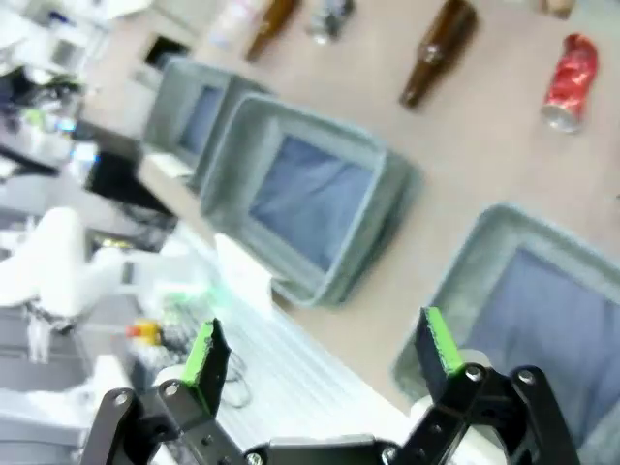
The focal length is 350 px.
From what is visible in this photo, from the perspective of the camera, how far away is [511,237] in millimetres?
346

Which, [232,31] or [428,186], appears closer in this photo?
[428,186]

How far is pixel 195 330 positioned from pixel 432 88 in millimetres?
772

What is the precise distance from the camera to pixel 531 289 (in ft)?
1.100

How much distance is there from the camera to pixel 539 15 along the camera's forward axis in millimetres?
358

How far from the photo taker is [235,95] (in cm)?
56.8

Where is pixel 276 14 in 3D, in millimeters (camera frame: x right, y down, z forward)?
(-71, -466, 625)

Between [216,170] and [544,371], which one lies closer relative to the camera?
[544,371]

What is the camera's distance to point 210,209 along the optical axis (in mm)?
576

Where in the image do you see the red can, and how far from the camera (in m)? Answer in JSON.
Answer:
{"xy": [570, 78], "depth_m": 0.296}

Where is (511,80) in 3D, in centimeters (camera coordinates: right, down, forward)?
(26.6, -21.0, 38.2)

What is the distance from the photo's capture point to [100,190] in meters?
1.537

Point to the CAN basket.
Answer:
[440, 299]

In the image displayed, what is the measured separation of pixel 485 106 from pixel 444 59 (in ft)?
0.287

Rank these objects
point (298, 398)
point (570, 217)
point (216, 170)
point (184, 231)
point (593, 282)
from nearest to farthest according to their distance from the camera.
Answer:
point (593, 282) < point (570, 217) < point (216, 170) < point (298, 398) < point (184, 231)

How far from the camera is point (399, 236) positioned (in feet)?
1.472

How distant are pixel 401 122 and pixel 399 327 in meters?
0.281

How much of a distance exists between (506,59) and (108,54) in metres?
2.524

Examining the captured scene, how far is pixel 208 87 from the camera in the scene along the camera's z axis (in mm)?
747
